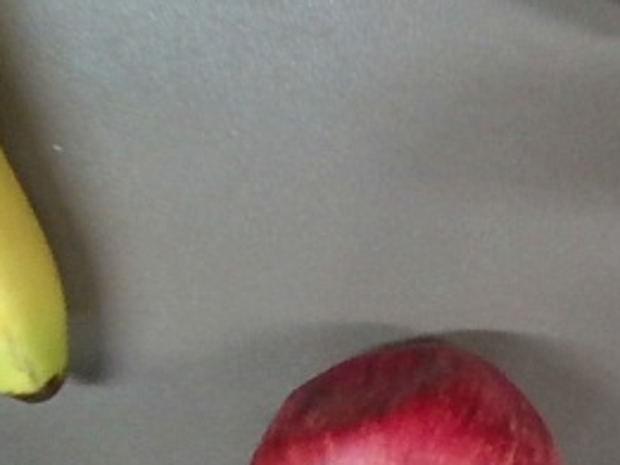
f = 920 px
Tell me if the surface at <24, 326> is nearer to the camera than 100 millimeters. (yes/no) No
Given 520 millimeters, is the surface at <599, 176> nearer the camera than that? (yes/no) Yes
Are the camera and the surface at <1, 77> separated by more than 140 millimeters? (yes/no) Yes
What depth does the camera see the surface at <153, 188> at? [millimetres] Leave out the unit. 235
